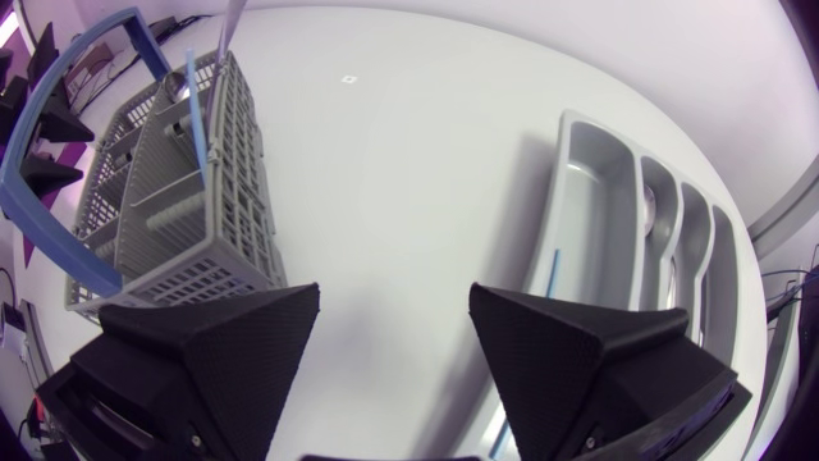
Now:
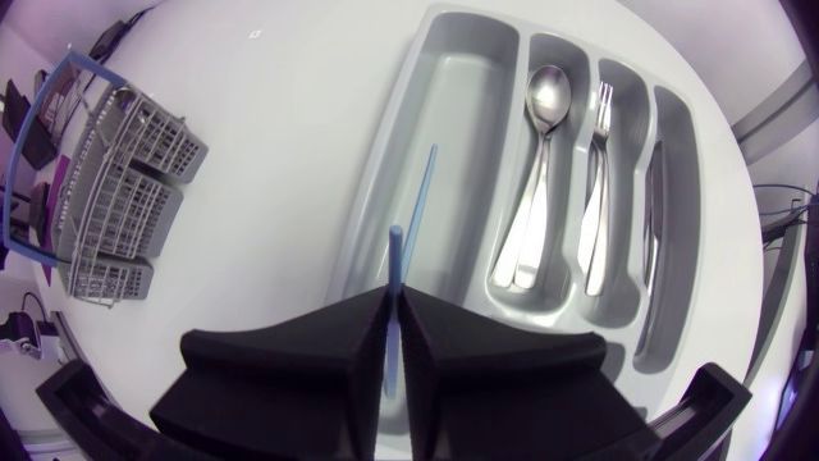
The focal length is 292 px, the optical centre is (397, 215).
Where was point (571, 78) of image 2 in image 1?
[657, 197]
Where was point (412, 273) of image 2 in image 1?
hidden
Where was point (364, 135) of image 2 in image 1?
[492, 228]
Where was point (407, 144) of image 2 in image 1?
[542, 246]
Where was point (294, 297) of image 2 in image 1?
[407, 396]
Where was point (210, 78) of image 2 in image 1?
[291, 113]
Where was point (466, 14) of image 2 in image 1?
[593, 128]
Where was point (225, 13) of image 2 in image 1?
[307, 46]
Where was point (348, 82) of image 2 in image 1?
[470, 167]
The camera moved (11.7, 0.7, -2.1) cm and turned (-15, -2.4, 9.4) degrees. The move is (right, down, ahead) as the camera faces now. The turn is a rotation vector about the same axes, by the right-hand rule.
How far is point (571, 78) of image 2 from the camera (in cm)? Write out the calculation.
Same point in image 1: (657, 197)
Lens distortion: too large to triangulate
Depth by eye ~ 20.8 cm
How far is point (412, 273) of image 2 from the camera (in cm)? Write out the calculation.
Same point in image 1: hidden, so can't triangulate
Depth by eye ~ 21.7 cm
